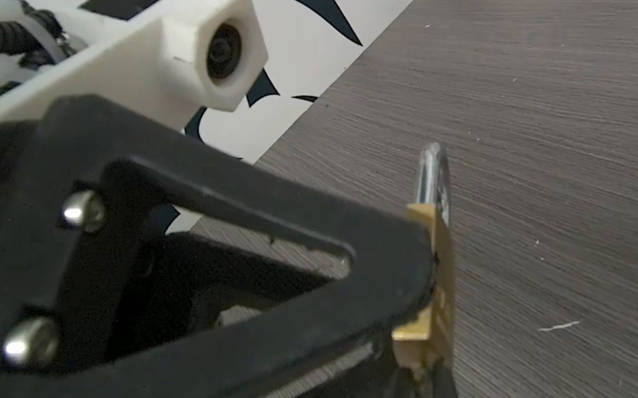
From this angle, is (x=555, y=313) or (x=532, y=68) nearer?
(x=555, y=313)

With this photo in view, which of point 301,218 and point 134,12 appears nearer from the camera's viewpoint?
point 301,218

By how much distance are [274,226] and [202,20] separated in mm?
78

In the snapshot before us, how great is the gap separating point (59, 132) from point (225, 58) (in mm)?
70

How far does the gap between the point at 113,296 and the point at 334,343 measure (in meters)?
0.04

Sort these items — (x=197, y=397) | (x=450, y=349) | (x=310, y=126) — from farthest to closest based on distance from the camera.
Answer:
(x=310, y=126)
(x=450, y=349)
(x=197, y=397)

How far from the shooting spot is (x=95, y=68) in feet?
0.47

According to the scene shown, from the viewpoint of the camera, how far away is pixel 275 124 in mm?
702

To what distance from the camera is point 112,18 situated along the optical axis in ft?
0.51

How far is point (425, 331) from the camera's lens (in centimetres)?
9.7

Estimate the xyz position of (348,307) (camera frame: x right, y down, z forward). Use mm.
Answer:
(6, 17, 91)

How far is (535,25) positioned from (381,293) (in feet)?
1.52

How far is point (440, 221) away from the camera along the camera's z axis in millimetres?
105

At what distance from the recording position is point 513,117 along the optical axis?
1.316 ft

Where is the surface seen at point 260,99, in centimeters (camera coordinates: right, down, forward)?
(-7.5, -12.8, 68.4)

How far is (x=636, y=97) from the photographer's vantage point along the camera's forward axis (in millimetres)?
330

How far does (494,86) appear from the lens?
44.1 cm

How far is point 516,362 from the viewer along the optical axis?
0.28 metres

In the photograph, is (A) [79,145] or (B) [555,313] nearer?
(A) [79,145]

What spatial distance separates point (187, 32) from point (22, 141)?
5.5 cm

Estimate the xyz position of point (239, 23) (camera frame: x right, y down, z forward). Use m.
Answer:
(-0.025, -0.054, 0.163)

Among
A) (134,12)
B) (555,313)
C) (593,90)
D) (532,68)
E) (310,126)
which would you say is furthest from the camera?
(310,126)
